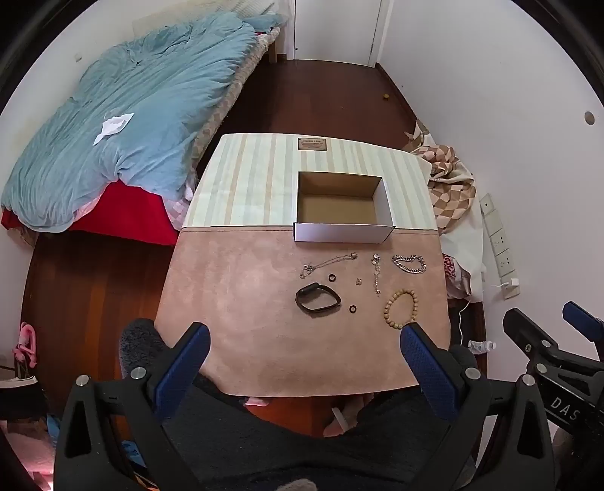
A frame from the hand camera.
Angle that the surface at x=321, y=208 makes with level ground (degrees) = 2 degrees
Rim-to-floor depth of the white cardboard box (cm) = 6.7cm
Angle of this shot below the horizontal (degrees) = 64 degrees
